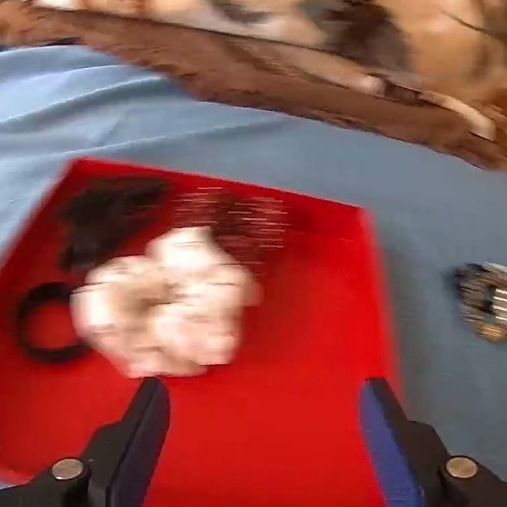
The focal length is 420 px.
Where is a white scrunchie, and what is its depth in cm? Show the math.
Position in the image: (165, 310)
Endpoints: (96, 348), (249, 272)
Apparent size = √((249 − 96)² + (348 − 272)²) = 171 px
Physical size ≈ 9.2 cm
Depth = focal length × physical size / apparent size = 420 × 9.2 / 171 = 22.6 cm
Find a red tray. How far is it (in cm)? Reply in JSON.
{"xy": [263, 452], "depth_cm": 20.4}
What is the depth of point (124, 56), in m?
0.45
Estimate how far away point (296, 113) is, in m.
0.49
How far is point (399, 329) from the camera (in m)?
0.28
